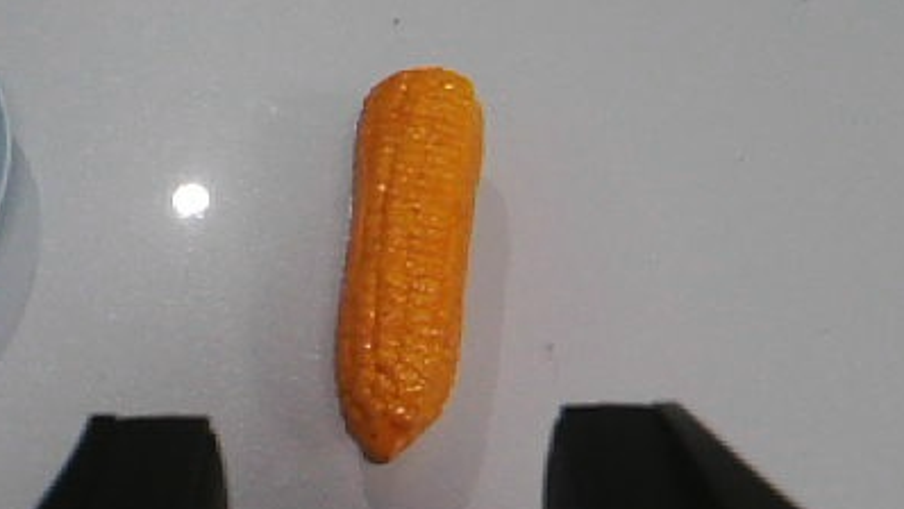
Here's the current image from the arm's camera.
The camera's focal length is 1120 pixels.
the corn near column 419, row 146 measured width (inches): 1.5
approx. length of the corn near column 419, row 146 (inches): 5.2
